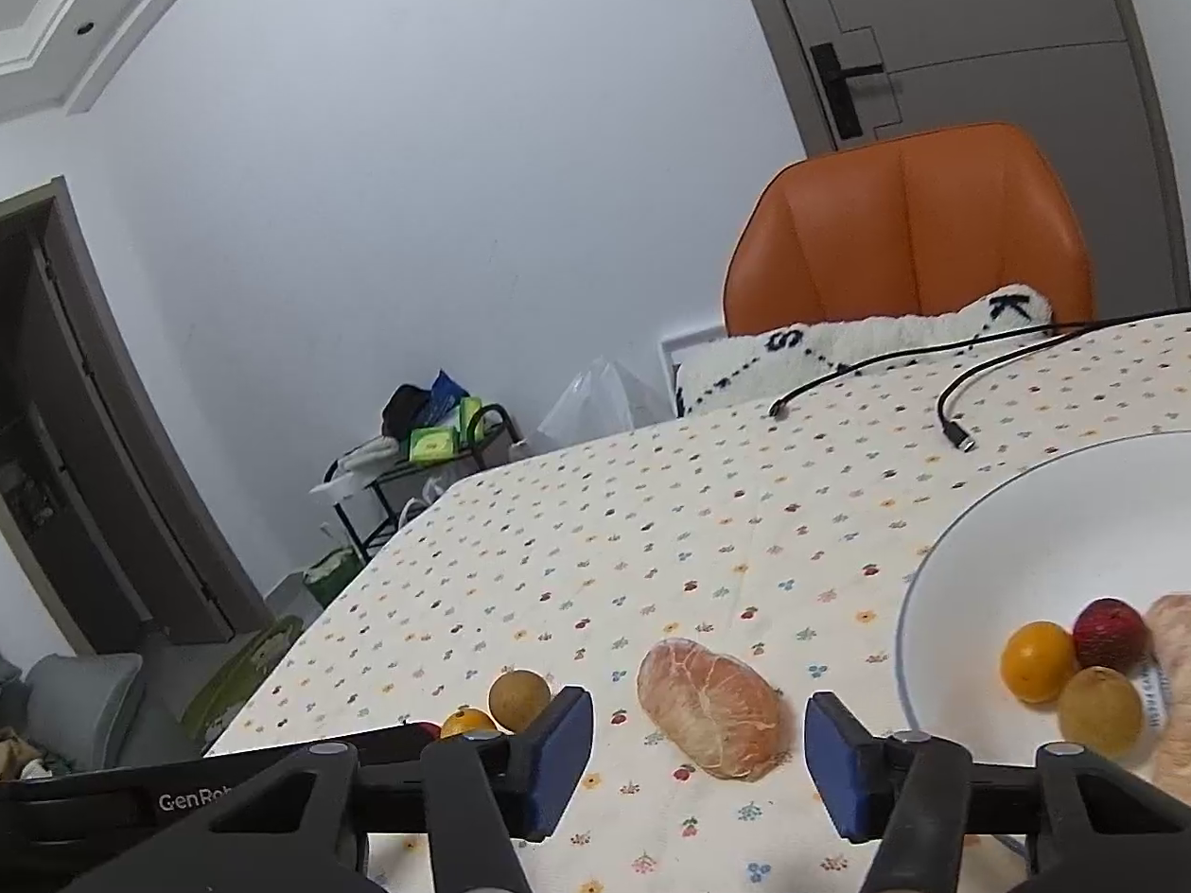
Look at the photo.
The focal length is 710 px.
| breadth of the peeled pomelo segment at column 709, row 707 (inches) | 1.5 |
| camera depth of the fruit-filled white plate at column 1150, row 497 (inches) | 9.1 |
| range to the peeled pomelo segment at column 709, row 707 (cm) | 23.8 |
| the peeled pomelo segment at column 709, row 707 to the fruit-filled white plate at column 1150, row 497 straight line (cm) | 18.5 |
